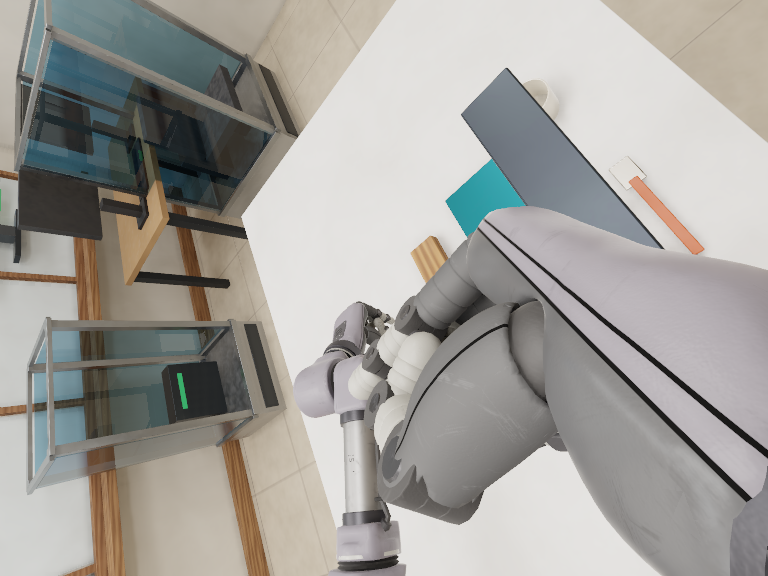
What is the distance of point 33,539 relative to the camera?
200.9 cm

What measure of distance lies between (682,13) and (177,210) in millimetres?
4084

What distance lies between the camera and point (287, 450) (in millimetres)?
2584

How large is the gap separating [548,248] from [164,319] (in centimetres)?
364.9

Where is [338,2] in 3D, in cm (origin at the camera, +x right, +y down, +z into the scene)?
(-30.9, -194.1, 257.3)

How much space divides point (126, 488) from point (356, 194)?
2541mm

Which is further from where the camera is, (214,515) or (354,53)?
(214,515)

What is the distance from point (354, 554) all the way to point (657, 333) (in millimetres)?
448

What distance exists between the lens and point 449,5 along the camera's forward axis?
3.055 feet

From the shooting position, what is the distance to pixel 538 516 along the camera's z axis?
71.4 cm

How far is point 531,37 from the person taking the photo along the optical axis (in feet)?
2.59

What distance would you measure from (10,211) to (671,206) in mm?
3993

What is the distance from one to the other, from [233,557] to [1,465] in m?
1.46

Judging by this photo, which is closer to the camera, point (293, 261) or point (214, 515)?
point (293, 261)

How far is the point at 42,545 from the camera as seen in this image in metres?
2.02

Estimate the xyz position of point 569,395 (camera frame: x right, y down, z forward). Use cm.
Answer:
(2.9, 1.7, 5.9)

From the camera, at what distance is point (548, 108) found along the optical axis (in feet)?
2.34

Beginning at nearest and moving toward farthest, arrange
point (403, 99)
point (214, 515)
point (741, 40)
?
point (403, 99)
point (741, 40)
point (214, 515)

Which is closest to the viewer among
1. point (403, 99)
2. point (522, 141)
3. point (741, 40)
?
point (522, 141)

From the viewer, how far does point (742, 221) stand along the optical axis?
559mm

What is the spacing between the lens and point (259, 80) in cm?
271.6

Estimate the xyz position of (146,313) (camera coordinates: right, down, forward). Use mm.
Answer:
(-1957, 210, 3119)

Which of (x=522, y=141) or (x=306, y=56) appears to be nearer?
(x=522, y=141)
